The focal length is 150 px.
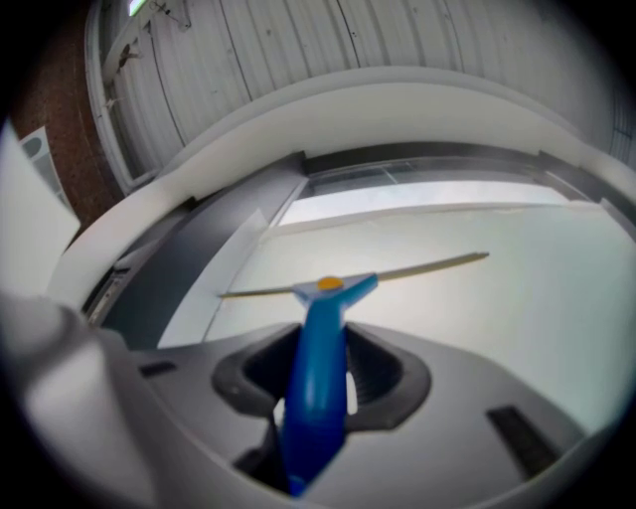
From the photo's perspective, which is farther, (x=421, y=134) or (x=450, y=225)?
(x=421, y=134)

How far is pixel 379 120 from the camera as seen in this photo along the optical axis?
53.1 centimetres

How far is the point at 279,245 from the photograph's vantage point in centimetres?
27.7

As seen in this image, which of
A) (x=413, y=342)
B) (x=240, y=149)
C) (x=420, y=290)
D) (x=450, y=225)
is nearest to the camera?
(x=413, y=342)

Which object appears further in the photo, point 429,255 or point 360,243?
point 360,243

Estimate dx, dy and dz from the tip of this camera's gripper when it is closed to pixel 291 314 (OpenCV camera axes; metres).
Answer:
(-0.027, 0.022, 0.058)

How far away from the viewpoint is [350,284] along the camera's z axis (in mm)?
131

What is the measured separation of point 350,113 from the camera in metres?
0.53

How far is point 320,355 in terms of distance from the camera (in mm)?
83

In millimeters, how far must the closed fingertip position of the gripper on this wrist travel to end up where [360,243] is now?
150

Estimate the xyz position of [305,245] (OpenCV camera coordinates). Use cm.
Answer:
(-2.6, -1.0, 25.6)

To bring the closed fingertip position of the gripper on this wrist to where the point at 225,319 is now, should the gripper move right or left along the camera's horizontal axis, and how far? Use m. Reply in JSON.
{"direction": "left", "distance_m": 0.126}

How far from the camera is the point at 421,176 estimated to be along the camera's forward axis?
0.55 meters

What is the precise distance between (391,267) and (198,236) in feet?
0.86

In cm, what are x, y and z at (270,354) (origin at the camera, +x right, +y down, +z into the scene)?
(-2.8, 5.8, 7.1)

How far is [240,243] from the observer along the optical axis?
253 mm

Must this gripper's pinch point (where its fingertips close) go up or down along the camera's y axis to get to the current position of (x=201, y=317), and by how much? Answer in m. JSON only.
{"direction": "down", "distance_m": 0.037}

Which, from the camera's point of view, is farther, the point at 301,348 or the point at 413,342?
the point at 301,348

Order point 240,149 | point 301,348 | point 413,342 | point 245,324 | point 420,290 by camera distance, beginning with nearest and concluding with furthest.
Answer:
point 413,342 → point 301,348 → point 420,290 → point 245,324 → point 240,149

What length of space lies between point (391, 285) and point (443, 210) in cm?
19.9

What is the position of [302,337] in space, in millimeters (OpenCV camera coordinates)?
(-13, 61, 96)

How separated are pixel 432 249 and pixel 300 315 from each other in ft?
0.63

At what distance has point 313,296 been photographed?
11.8 cm

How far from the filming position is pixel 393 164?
0.59 meters

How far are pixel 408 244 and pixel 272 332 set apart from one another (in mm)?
201

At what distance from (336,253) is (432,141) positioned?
82.0 centimetres

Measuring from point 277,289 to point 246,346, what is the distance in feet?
0.39
